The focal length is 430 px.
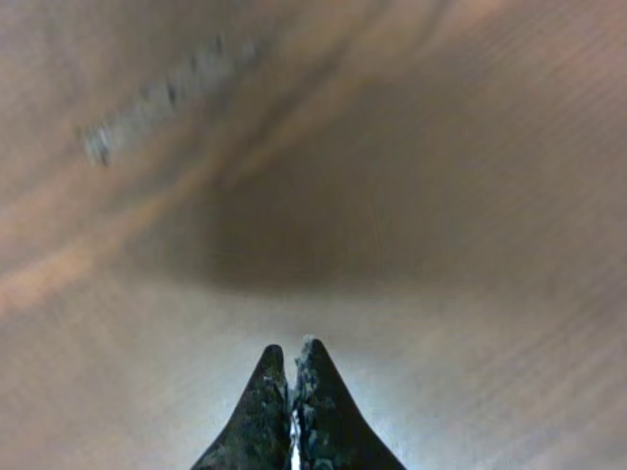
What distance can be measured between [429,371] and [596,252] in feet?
0.26

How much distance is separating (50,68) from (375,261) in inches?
6.38

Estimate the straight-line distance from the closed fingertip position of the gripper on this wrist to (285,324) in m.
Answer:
0.07

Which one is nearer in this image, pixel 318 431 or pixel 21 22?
pixel 318 431

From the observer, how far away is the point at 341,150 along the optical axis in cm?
17.3

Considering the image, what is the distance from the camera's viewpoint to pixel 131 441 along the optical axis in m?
0.16

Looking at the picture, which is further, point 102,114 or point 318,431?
point 102,114

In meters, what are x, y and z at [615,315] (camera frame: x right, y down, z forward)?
(0.114, 0.030, 0.167)

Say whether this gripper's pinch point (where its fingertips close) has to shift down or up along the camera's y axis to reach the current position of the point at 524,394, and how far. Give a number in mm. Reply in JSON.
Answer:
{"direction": "down", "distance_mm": 26}

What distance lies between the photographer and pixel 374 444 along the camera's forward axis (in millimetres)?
61

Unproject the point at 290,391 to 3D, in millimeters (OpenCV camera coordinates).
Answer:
(-4, 29, 79)

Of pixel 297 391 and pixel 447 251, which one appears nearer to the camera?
pixel 297 391

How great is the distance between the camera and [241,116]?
0.17 meters

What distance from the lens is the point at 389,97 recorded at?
17.4cm

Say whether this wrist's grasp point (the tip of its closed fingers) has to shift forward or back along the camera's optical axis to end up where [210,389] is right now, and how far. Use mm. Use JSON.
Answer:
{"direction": "forward", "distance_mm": 70}

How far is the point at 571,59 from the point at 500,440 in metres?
0.15

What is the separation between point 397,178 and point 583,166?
72mm

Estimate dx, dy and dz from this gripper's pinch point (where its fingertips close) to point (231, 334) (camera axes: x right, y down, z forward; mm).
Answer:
(-26, 5, 72)

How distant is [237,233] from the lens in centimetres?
17.0

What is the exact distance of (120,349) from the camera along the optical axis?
0.544ft

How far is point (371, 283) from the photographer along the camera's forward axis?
16.8 cm

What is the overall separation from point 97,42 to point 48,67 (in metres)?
0.02

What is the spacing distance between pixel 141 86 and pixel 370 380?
6.02 inches

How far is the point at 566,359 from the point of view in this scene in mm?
166

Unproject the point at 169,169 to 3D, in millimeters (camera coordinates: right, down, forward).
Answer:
(-60, -27, 172)
